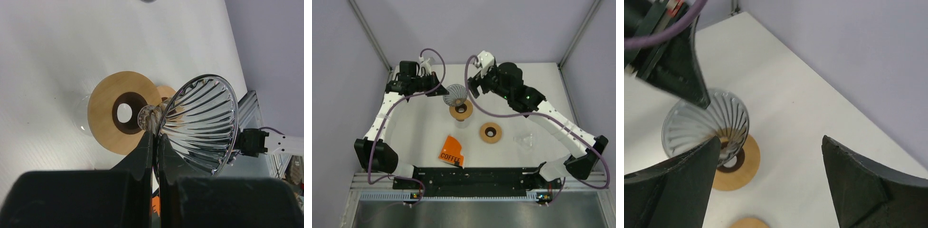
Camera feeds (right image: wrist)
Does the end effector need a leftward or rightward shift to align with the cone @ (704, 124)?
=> left
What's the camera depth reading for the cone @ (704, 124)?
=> 26.2 centimetres
